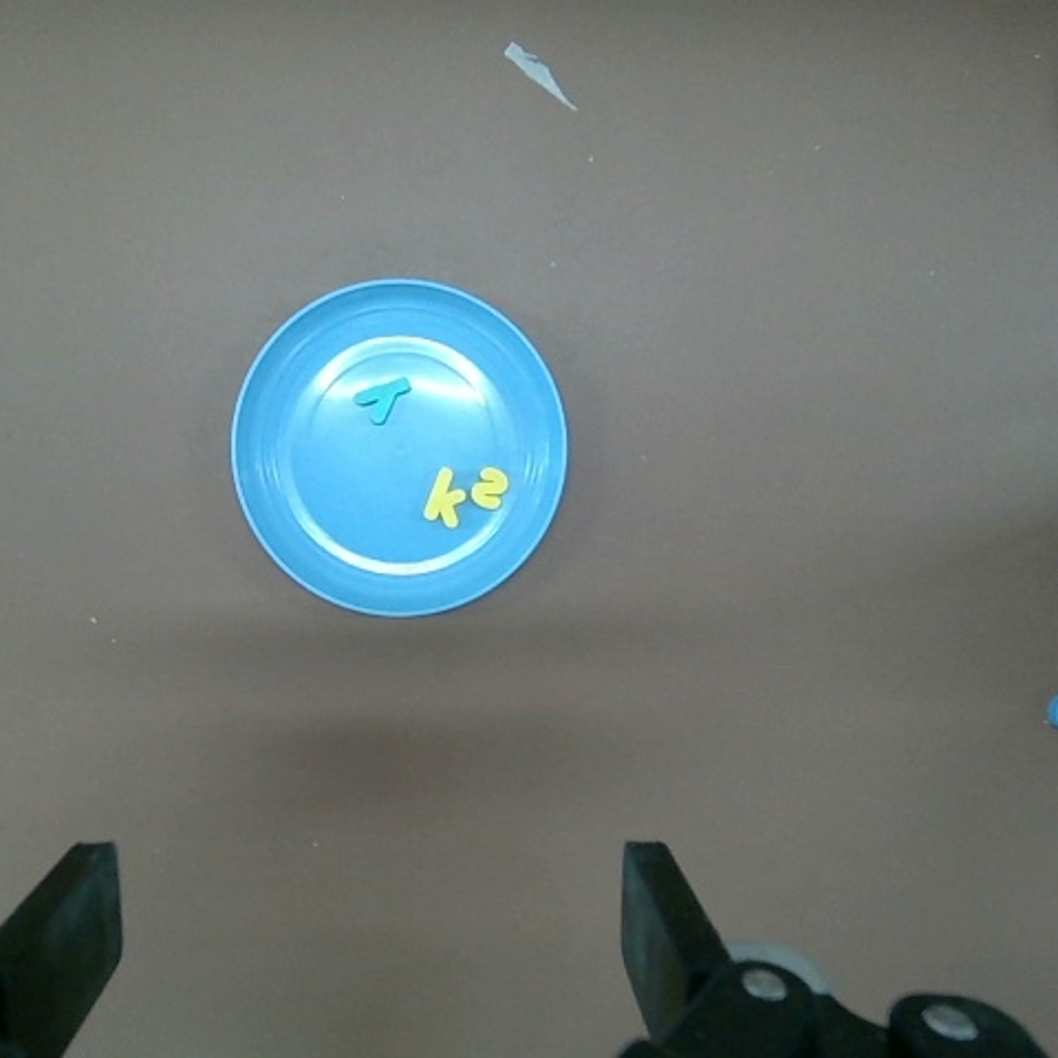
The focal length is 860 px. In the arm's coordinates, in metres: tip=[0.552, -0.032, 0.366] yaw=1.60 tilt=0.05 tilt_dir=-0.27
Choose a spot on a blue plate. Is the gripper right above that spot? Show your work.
Blue plate: pixel (400, 441)
Going straight down, the gripper lands at: (420, 559)
Gap right in the image ≈ -0.011 m
Gap up in the image ≈ 0.072 m
Image right, in the arm's axes = (cos(yaw), sin(yaw)) = (cos(1.60), sin(1.60)) = (-0.029, 1.000)
Image up, in the arm's axes = (-sin(yaw), cos(yaw)) = (-1.000, -0.029)
Move = gap right * image right + gap up * image up = -0.011 * (-0.029, 1.000) + 0.072 * (-1.000, -0.029) = (-0.072, -0.013) m
Goal = tip + move = (0.552, -0.032) + (-0.072, -0.013) = (0.480, -0.045) m
Distance to move = sqrt((-0.072)^2 + (-0.013)^2) = 0.073 m
Lined up (within 0.02 m)? 0.073 >= 0.02, so no
